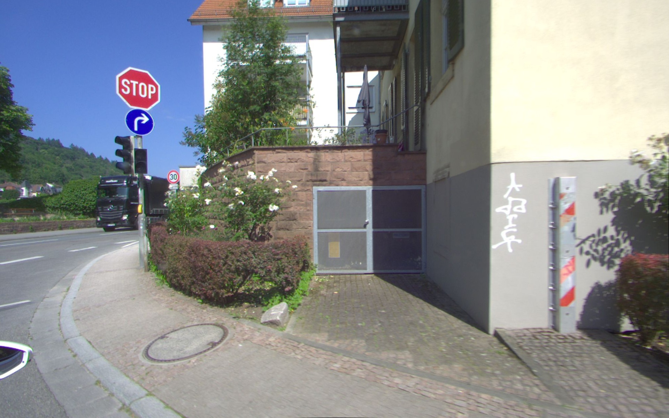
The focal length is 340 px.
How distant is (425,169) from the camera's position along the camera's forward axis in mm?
6460

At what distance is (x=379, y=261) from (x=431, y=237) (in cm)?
109

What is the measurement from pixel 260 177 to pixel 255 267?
6.29 feet

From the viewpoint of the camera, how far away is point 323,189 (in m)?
6.60

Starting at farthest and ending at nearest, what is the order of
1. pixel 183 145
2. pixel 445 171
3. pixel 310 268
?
pixel 183 145 > pixel 310 268 > pixel 445 171

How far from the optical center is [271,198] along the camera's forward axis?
5.36 metres

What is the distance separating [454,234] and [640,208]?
1.99m

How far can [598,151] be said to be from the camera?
3426mm

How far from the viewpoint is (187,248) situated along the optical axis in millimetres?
5143

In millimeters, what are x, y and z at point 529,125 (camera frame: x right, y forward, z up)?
(1981, 3483, 880)

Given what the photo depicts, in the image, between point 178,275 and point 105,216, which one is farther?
point 105,216

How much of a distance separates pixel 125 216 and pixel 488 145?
26.7m

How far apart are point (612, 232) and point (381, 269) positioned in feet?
12.8

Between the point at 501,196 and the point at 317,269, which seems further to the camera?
the point at 317,269

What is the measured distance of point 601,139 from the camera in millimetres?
3425

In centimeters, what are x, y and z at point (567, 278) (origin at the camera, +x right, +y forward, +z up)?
(232, 341, -61)

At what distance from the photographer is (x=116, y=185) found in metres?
24.7

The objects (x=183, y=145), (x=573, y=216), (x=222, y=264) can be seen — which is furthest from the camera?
(x=183, y=145)

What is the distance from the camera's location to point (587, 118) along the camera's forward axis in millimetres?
3418

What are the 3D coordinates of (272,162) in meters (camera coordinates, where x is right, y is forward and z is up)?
(-1.20, 6.63, 0.98)

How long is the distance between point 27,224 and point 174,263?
2474 centimetres

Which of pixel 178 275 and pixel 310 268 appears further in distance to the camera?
pixel 310 268

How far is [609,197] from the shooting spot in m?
3.43
